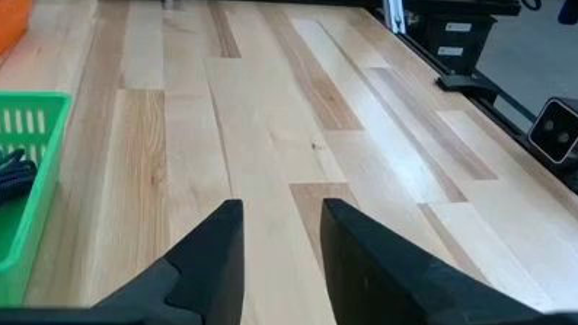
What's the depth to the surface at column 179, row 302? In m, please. It's 0.062 m away.
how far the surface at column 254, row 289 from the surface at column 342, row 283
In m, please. Close to 0.185 m.
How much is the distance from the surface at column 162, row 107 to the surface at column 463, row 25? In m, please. 0.614 m or so.
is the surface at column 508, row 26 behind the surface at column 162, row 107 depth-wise Yes.
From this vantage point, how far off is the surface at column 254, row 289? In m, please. I'd say 0.268 m.
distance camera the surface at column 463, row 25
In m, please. About 0.827 m.
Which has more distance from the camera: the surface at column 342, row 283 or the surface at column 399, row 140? The surface at column 399, row 140, I'd say.
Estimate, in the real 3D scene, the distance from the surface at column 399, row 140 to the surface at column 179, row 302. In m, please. 0.385 m
